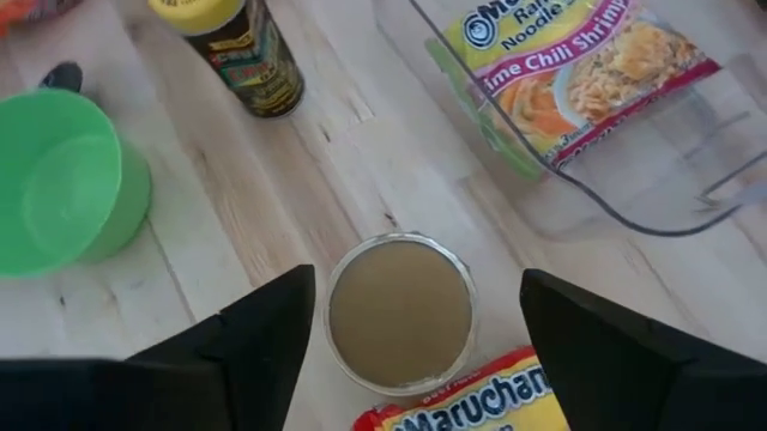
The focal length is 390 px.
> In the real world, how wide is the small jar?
Somewhere near 5.5 cm.
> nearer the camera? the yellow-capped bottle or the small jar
The small jar is nearer the lens.
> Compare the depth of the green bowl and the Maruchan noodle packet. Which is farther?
The green bowl is deeper.
